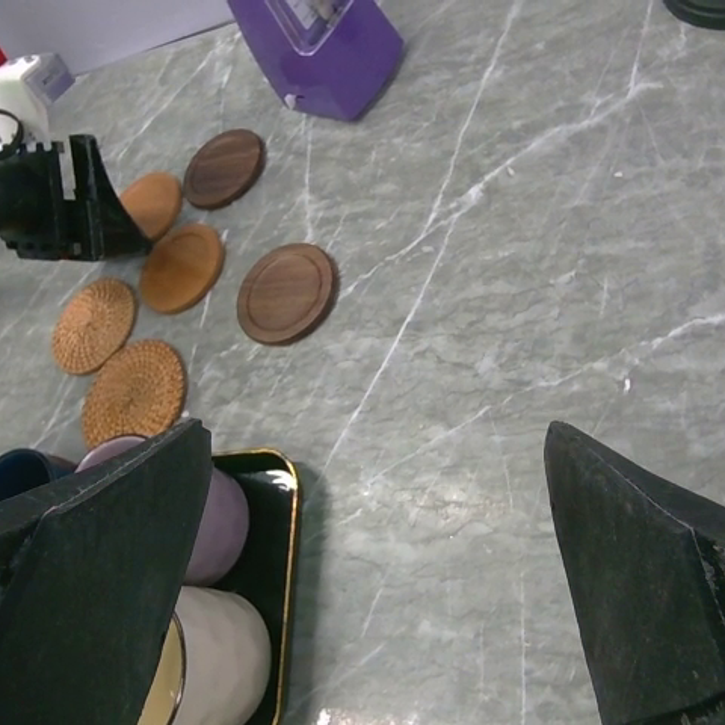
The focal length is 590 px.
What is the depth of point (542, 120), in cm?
44.7
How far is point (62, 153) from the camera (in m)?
0.47
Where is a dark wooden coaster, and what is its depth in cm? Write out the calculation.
Location: (224, 169)
Edges: (191, 203), (257, 136)
Size in pixels = √((257 - 191)² + (203 - 136)²) = 94 px
True size ≈ 8.9 cm
Depth = focal length · true size / size in pixels = 590 · 8.9 / 94 = 55.9 cm
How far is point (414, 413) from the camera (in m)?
0.40
